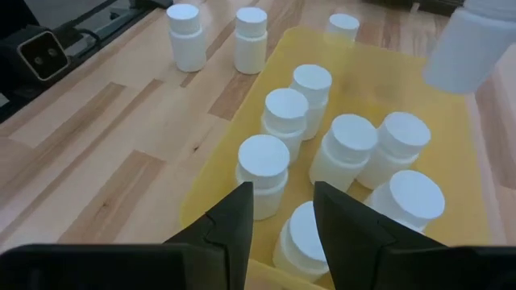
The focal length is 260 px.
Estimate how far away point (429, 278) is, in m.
0.04
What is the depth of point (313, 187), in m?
0.25
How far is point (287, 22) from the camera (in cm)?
43.1
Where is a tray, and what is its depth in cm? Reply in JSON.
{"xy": [379, 87], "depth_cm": 31.3}
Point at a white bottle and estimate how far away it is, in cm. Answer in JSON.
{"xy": [350, 139], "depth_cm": 19.3}
